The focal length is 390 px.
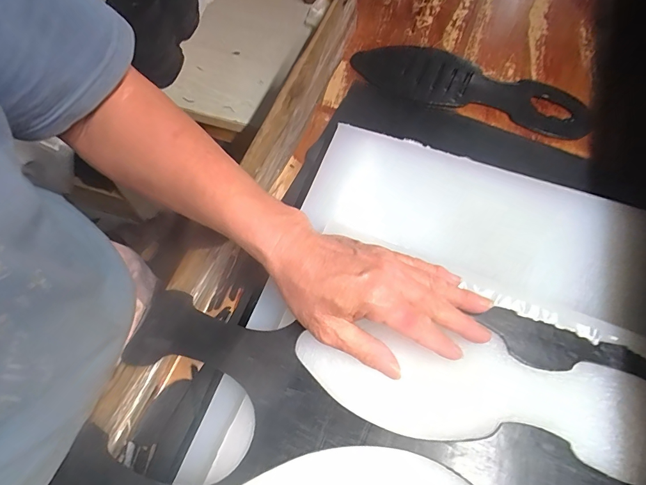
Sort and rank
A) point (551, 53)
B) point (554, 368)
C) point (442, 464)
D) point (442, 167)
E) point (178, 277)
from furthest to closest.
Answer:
point (551, 53) > point (442, 167) > point (178, 277) > point (554, 368) > point (442, 464)

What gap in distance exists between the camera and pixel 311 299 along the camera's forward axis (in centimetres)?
27.9

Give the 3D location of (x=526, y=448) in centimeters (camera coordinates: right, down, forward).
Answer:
(14.4, 14.6, 27.4)

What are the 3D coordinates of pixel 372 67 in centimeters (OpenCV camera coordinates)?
(6.4, -22.6, 50.1)

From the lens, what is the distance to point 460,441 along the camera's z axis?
27.4 centimetres

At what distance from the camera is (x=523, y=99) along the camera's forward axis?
1.588ft

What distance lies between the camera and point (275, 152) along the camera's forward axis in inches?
16.39

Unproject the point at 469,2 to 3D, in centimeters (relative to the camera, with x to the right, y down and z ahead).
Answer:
(21.4, -35.0, 56.6)

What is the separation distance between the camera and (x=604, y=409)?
29.2 cm

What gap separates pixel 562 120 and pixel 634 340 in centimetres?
28.0

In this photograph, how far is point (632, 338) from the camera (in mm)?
317

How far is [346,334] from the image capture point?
0.935ft

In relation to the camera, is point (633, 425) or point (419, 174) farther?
point (419, 174)

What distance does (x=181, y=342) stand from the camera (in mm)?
305

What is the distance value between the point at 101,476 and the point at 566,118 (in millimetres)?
580

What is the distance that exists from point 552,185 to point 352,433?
310 millimetres

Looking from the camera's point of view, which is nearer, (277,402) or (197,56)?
(277,402)

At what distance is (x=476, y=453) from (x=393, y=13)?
562mm

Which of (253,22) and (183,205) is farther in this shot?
(253,22)

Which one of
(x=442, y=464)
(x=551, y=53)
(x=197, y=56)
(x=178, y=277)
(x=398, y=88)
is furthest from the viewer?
(x=197, y=56)

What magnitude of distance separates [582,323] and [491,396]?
0.106 m

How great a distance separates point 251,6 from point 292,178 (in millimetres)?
656

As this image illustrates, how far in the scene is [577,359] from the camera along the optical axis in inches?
12.07
